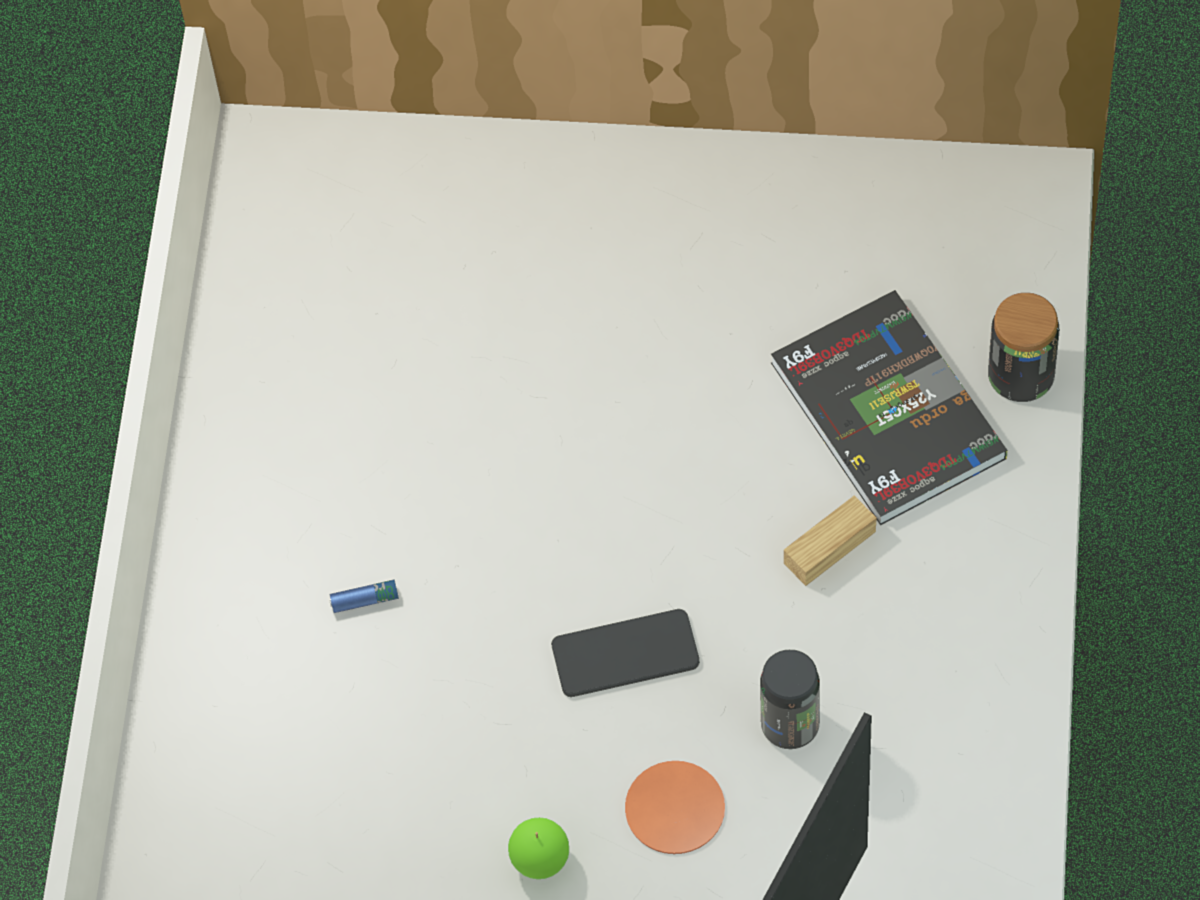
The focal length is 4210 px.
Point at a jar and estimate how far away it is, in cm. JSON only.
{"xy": [790, 699], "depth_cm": 417.3}
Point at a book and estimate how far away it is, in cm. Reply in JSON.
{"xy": [888, 407], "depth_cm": 443.9}
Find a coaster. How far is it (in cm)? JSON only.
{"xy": [674, 807], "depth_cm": 425.1}
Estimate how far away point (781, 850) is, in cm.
422.8
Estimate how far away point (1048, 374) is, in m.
4.421
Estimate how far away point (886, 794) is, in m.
4.252
